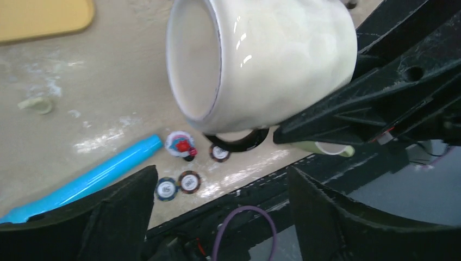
**For someone being photographed and looking back at this camera, is the yellow tray at pixel (32, 18) on their right or left?**
right

**If the arm reached for the image centre instead of the yellow tray at pixel (32, 18), which way would it be off from the yellow tray at pixel (32, 18), right or left?**
right

